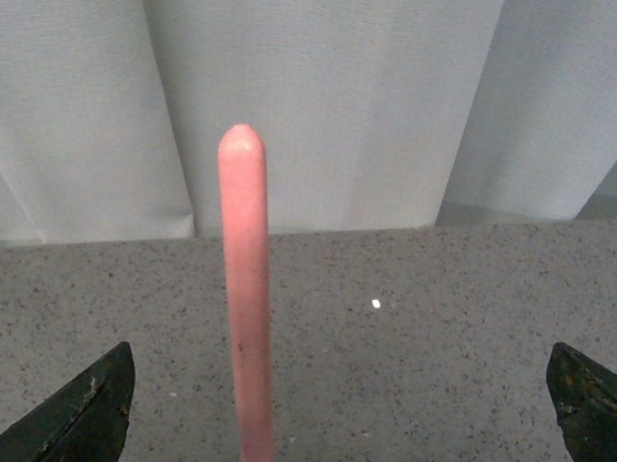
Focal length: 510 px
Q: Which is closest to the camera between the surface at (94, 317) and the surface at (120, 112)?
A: the surface at (120, 112)
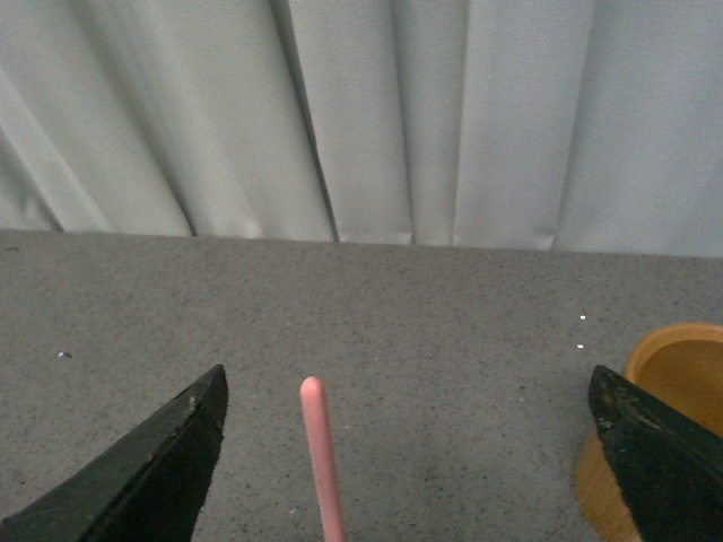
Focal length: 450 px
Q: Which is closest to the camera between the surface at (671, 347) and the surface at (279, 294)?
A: the surface at (671, 347)
